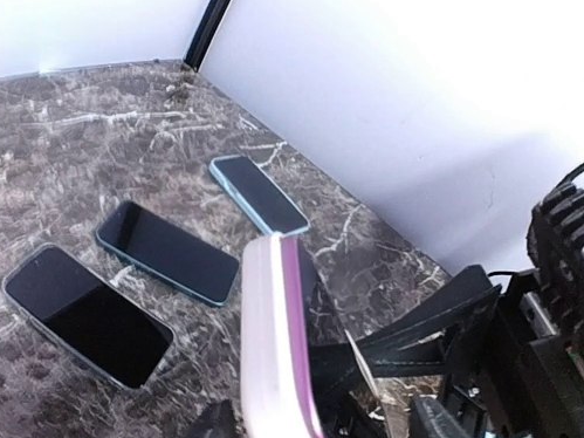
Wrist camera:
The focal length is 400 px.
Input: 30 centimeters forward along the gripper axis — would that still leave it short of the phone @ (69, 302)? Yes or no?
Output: No
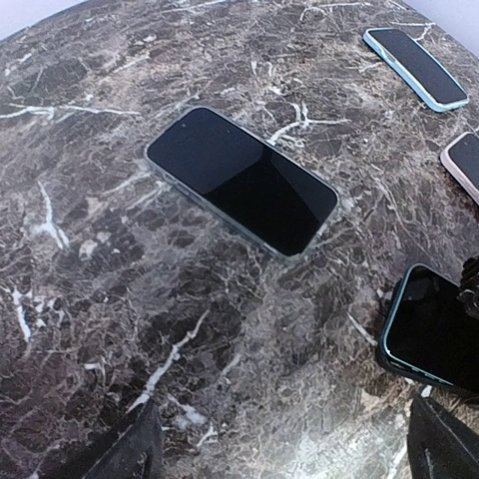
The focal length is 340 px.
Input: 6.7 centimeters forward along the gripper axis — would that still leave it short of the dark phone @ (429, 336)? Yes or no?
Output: Yes
